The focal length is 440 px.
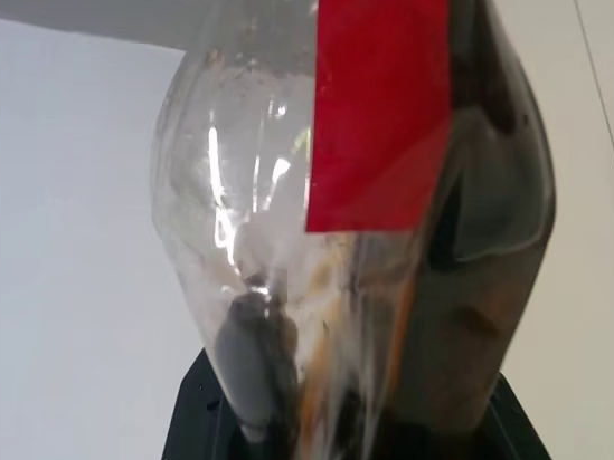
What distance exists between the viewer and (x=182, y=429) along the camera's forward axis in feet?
0.21

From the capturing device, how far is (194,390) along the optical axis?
0.232ft

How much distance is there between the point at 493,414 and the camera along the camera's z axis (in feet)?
0.24

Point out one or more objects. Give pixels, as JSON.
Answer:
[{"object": "drink", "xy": [488, 228]}]

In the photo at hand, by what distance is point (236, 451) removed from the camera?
63mm
